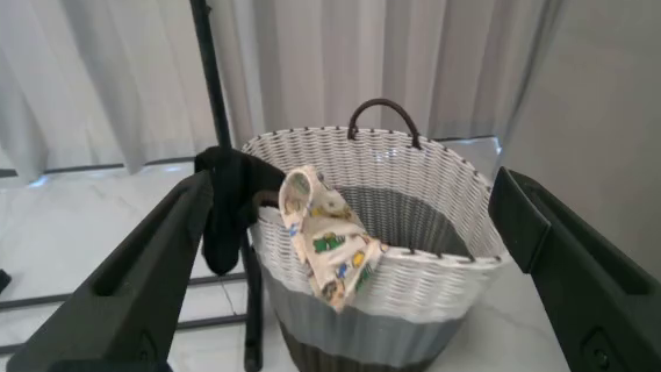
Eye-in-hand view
farther-by the surface at (594, 144) vs the surface at (376, 299) ... 0.5 m.
sensor-to-surface at (327, 71) distance ... 1.5 m.
the surface at (594, 144)–the surface at (218, 234) distance ... 1.0 m.
